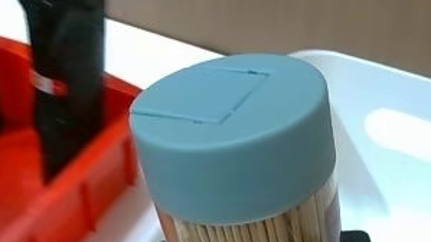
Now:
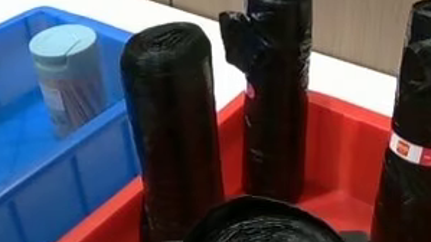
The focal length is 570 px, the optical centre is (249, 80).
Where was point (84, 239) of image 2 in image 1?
out of view
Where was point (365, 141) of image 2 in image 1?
hidden
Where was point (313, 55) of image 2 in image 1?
hidden
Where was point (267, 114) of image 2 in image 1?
out of view
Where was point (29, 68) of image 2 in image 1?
out of view
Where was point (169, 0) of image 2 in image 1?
out of view
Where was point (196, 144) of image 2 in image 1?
out of view
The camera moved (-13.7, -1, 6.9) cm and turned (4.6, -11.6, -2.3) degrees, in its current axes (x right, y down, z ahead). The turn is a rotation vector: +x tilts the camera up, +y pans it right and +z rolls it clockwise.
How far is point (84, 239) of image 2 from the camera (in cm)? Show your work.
Same point in image 1: out of view, so can't triangulate
Estimated depth ≈ 27.9 cm
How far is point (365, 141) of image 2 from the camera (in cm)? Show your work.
Same point in image 1: hidden, so can't triangulate
Estimated depth ≈ 36.2 cm
